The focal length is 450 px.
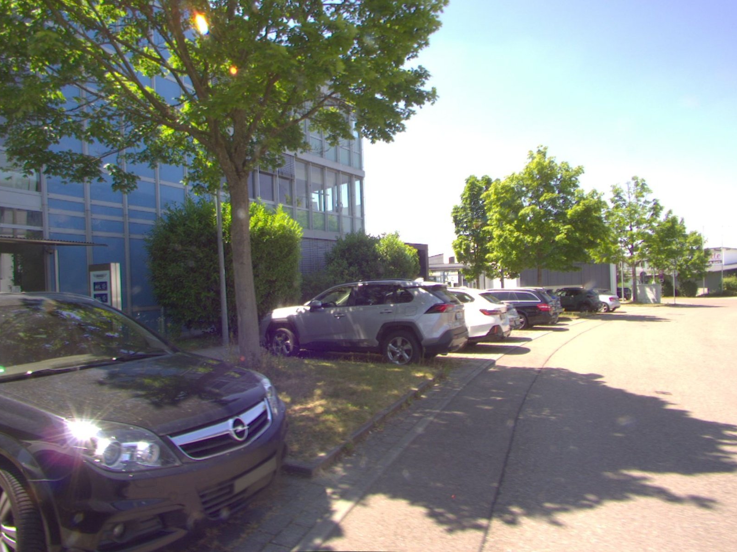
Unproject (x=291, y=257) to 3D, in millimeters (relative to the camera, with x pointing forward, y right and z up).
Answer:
(13702, -2356, 542)

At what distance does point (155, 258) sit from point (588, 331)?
15.0m

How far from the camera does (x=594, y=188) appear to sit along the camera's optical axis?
73.4 feet

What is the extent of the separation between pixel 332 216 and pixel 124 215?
11426mm

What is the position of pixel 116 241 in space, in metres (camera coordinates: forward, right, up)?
(13.54, -7.77, 1.03)

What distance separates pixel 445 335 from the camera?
8302mm

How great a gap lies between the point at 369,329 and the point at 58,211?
9.50 meters

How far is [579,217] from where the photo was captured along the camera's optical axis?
22838 millimetres

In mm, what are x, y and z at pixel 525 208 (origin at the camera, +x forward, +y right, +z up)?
(24569, 8264, 3444)

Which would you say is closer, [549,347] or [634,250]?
[549,347]

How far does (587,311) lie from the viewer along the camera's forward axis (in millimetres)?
26426

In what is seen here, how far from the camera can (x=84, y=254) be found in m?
12.6

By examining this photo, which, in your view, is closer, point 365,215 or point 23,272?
point 23,272

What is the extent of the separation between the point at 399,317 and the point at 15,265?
36.9 feet

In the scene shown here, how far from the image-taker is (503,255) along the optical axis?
25638 mm

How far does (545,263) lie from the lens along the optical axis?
2384 centimetres

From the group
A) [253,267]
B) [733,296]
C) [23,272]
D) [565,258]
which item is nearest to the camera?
[253,267]

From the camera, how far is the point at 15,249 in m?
12.3

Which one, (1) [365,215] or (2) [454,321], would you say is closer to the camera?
(2) [454,321]

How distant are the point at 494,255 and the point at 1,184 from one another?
2195 cm

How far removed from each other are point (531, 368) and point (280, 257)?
25.8 ft

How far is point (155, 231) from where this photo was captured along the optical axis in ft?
42.8

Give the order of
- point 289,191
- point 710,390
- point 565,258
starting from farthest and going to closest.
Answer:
point 565,258 > point 289,191 > point 710,390
